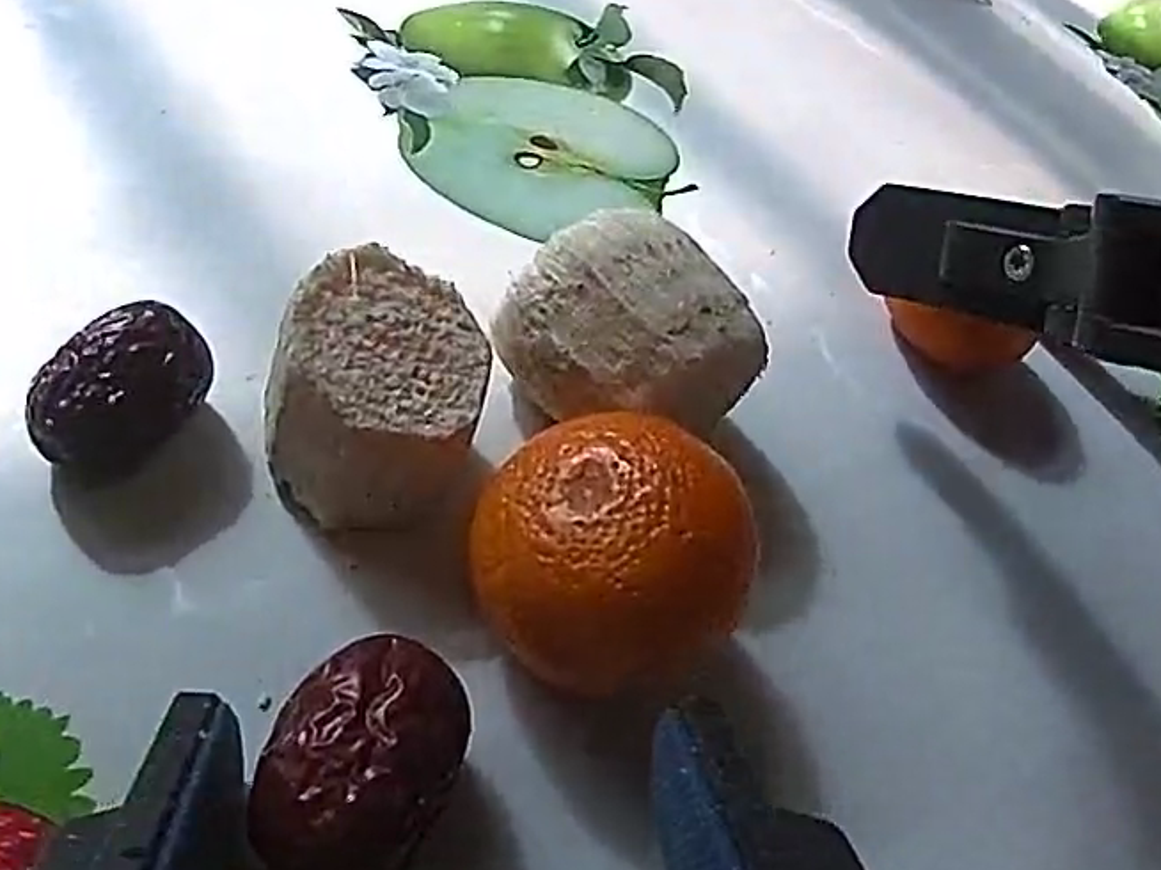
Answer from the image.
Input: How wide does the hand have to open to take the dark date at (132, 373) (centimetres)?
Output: Approx. 2.7cm
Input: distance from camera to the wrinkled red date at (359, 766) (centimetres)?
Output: Approx. 11.3cm
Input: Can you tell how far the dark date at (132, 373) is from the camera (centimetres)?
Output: Approx. 14.1cm
